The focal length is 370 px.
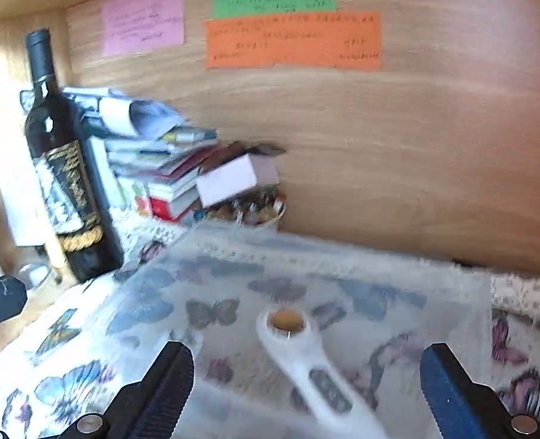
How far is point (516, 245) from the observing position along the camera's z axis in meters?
0.357

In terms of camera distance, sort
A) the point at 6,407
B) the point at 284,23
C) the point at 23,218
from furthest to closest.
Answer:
the point at 23,218, the point at 284,23, the point at 6,407

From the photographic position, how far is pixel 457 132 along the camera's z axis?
1.117 ft

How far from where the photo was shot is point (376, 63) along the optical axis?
34.5 cm

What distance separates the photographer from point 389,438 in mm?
204

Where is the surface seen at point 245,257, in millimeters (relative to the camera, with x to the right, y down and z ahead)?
(-26, 40, 388)

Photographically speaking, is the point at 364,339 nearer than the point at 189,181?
Yes

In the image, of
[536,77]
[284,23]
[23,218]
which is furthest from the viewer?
[23,218]

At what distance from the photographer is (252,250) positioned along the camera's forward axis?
0.375 meters

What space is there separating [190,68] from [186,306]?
288 mm

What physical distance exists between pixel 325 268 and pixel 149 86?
0.337 meters

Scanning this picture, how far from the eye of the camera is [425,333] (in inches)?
11.24

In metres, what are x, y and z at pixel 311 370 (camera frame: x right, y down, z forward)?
(0.028, 0.103, 0.237)

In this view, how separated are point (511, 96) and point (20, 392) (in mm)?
532

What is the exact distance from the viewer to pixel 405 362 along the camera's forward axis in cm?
26.2

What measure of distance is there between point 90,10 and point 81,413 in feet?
1.698

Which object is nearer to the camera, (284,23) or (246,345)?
(246,345)

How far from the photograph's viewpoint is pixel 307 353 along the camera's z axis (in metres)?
0.245

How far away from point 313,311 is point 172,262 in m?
0.166

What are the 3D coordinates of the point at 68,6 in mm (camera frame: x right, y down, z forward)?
(-312, -330, 434)

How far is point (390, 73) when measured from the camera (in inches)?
13.54

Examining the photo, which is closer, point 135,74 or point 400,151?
point 400,151

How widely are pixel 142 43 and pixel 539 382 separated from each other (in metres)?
0.577
